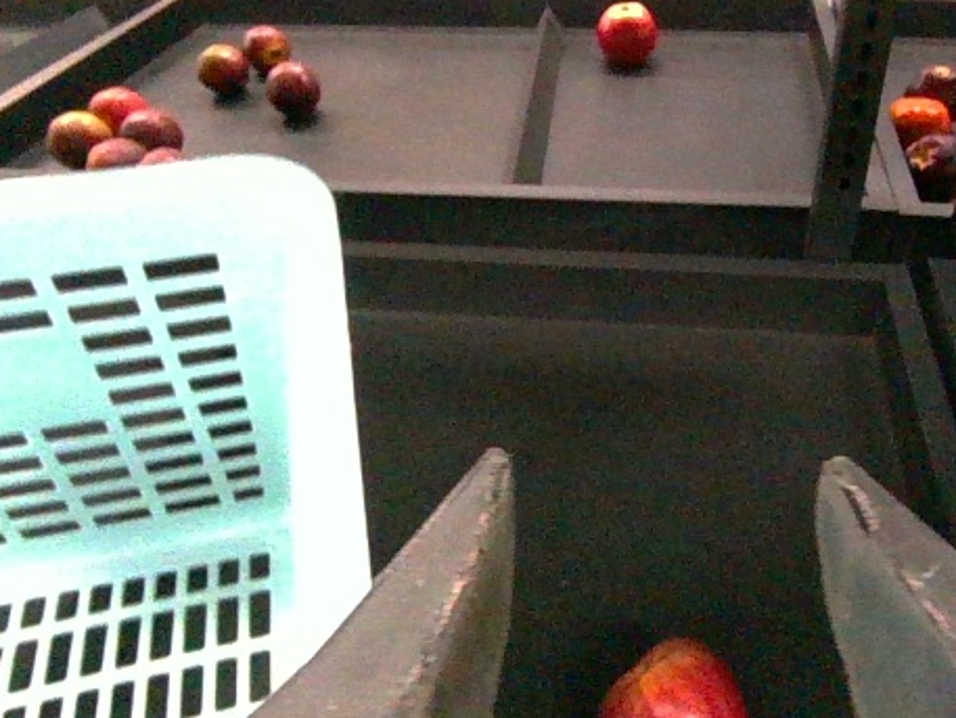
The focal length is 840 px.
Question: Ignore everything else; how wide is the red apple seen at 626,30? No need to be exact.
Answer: 10 cm.

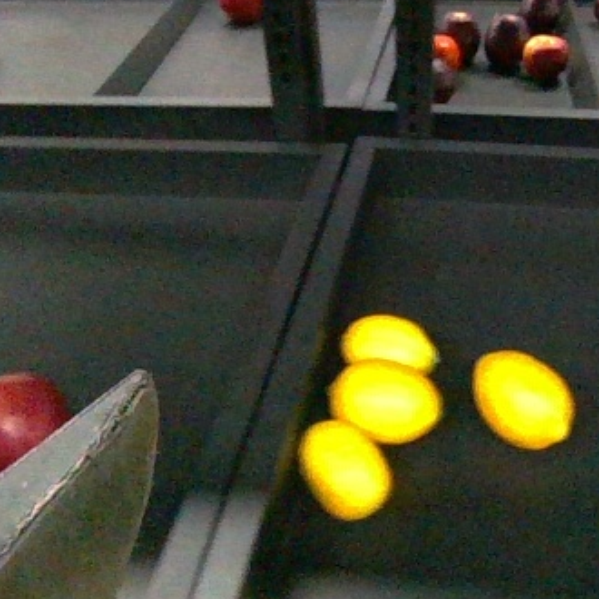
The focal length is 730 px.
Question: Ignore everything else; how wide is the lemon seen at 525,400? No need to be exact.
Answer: 8 cm.

